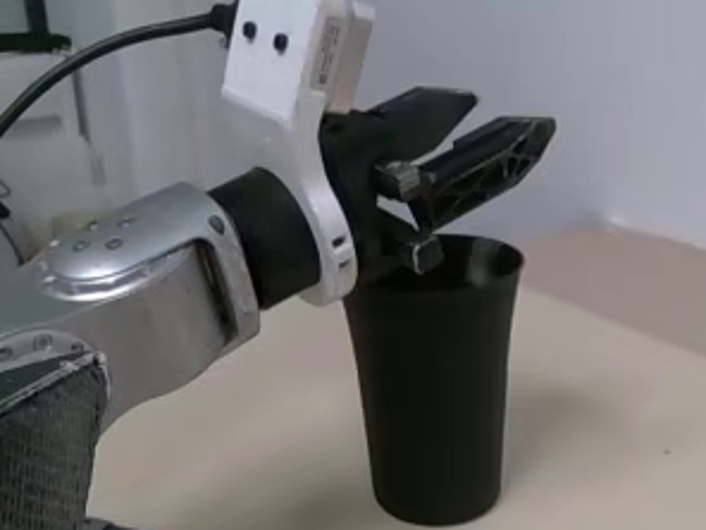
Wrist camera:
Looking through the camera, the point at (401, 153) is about 0.36 m away.
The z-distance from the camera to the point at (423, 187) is 0.35 m.
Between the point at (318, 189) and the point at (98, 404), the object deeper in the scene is the point at (318, 189).
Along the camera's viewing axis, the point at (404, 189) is 0.34 m out.
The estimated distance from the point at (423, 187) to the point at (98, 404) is 0.26 m.
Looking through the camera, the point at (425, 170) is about 0.36 m away.
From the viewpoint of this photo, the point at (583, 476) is 0.46 m away.
